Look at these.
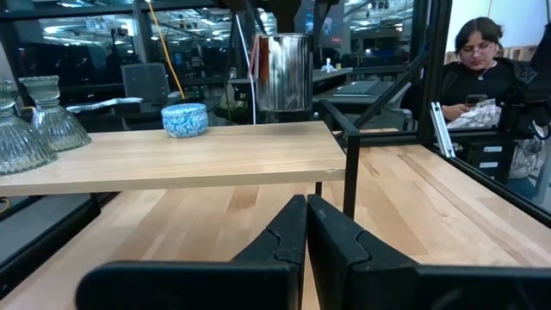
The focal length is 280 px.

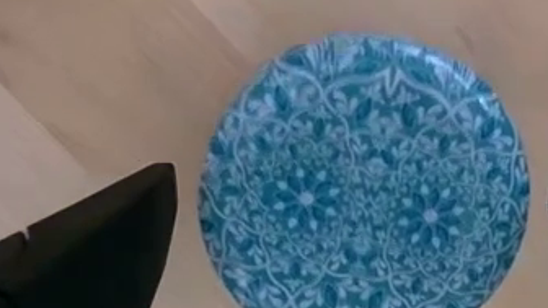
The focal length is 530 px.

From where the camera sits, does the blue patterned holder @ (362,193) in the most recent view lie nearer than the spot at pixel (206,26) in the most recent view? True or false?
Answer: true
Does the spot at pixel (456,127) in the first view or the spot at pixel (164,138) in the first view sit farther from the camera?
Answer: The spot at pixel (456,127) in the first view.
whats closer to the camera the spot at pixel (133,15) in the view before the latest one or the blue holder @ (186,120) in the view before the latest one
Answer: Going with the blue holder @ (186,120) in the view before the latest one.
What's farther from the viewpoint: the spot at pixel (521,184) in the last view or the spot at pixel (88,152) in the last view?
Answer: I think the spot at pixel (88,152) in the last view.
